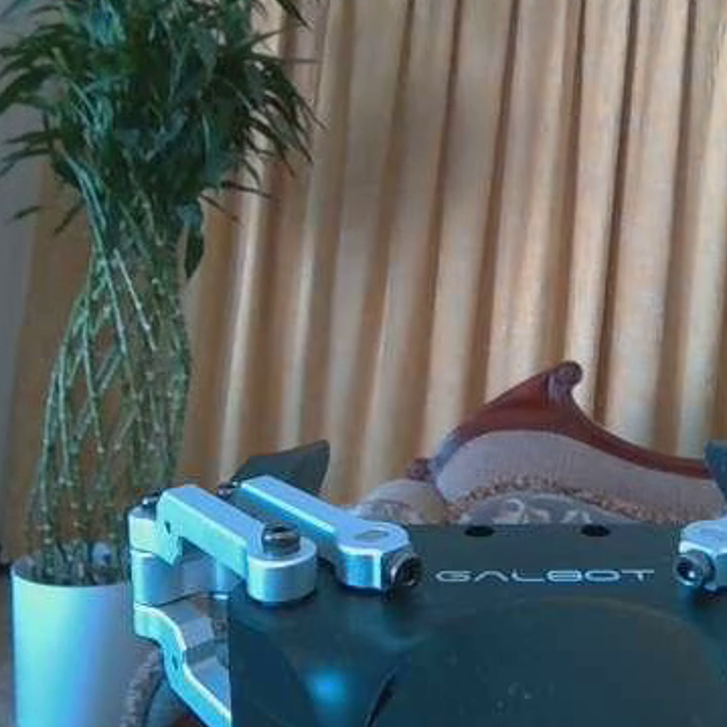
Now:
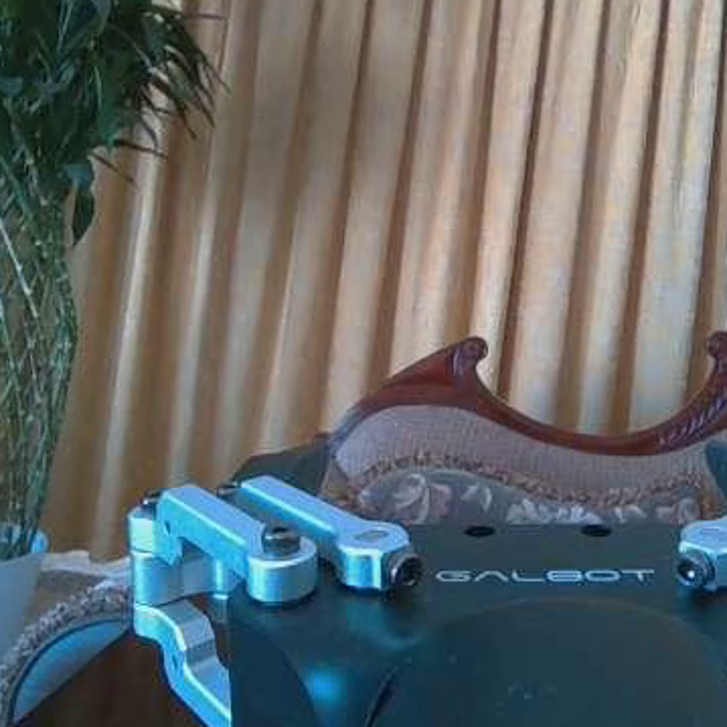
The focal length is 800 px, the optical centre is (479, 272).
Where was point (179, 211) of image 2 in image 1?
[281, 246]
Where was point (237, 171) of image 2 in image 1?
[335, 205]
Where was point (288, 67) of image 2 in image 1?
[380, 104]
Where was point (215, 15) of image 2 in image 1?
[310, 59]
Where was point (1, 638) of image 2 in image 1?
[129, 654]
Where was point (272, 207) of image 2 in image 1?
[368, 239]
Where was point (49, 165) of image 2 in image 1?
[163, 208]
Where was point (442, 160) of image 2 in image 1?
[531, 187]
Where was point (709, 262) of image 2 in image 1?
out of view
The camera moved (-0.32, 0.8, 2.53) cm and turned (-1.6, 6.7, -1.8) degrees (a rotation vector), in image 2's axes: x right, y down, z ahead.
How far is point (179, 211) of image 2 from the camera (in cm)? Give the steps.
In image 1: (281, 246)
Lens distortion: small
With the camera's turn undone = (281, 246) rotated by (1.6, -6.7, 1.8) degrees = (179, 214)
Disparity in y = 214 - 211 = 3 px, too small to triangulate
Depth ≈ 237.8 cm
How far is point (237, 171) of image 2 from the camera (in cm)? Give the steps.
In image 1: (335, 205)
Lens distortion: small
With the camera's turn undone = (335, 205) rotated by (1.6, -6.7, 1.8) degrees = (238, 174)
Disparity in y = 174 - 171 = 3 px, too small to triangulate
Depth ≈ 237.1 cm
